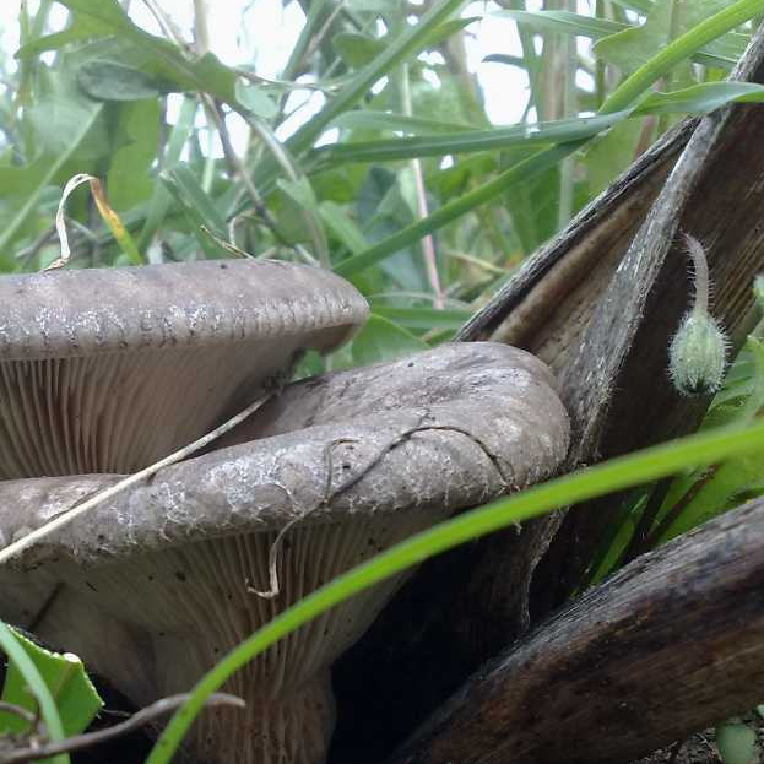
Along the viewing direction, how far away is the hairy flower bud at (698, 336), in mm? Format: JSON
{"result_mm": 192}
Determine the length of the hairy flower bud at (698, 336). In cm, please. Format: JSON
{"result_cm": 1.8}
